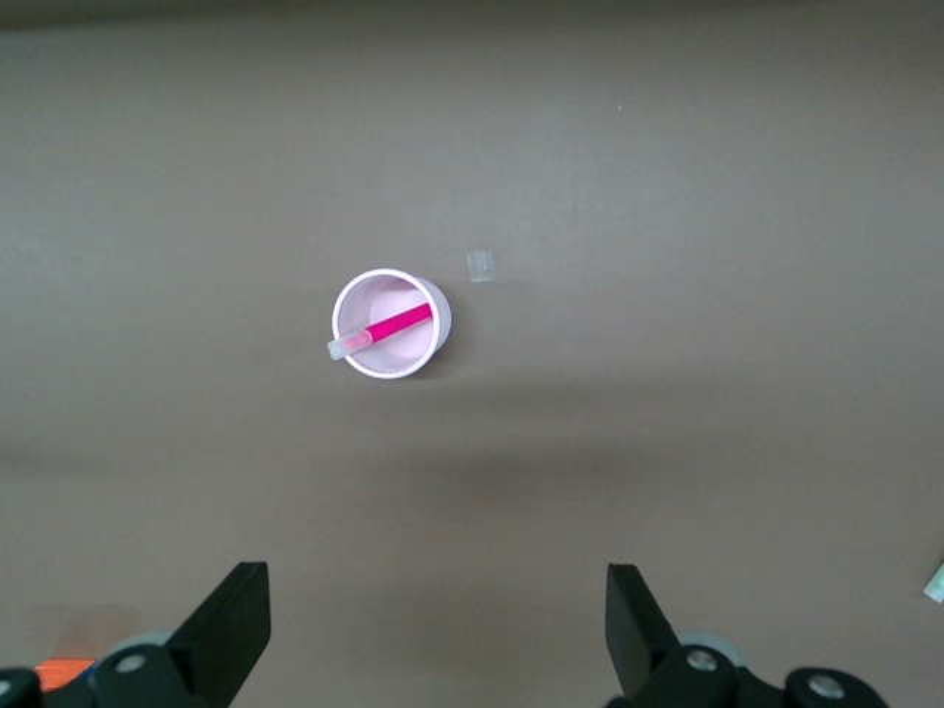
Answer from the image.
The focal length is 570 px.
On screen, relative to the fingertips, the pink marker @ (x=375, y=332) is higher.
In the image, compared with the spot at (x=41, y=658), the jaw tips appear higher.
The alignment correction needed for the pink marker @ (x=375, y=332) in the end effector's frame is 3 in left and 2 in up.
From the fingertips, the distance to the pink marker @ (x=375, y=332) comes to 13 in.
